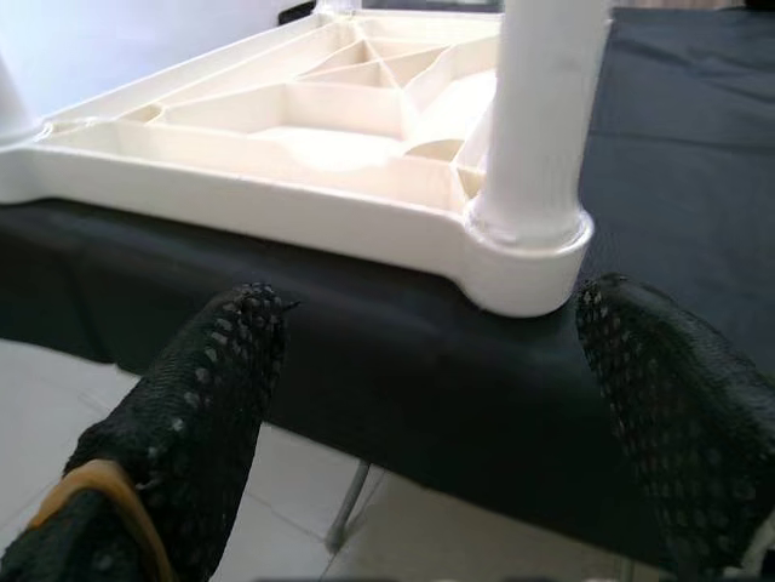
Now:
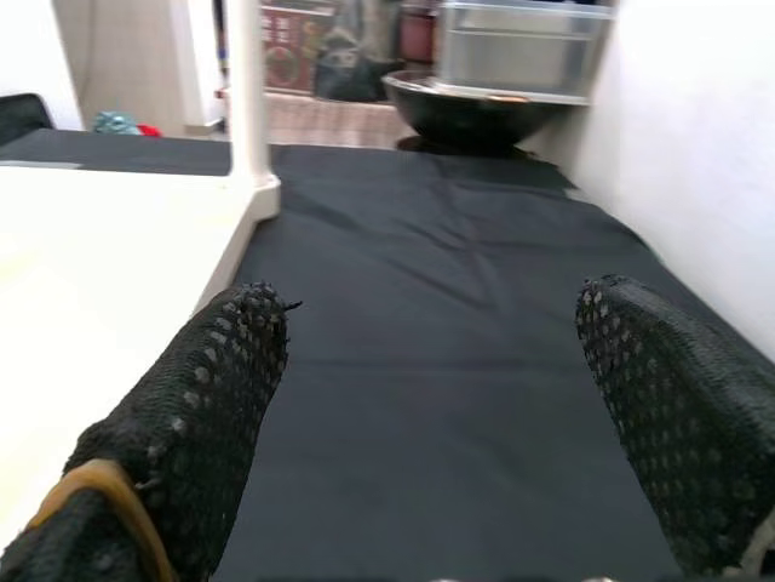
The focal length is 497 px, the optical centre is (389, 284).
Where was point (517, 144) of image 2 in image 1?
out of view
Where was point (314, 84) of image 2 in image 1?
out of view
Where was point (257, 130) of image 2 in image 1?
out of view
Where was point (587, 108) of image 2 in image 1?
out of view
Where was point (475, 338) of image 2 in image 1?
out of view
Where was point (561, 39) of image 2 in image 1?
out of view
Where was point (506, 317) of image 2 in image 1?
out of view
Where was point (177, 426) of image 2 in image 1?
on the gripper
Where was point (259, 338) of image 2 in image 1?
on the gripper
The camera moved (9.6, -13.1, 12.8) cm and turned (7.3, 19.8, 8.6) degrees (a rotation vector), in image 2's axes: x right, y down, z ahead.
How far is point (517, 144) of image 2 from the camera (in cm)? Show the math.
In image 1: out of view, so can't triangulate
Depth ≈ 94.3 cm
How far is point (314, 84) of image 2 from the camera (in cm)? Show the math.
In image 1: out of view, so can't triangulate
Depth ≈ 117.1 cm
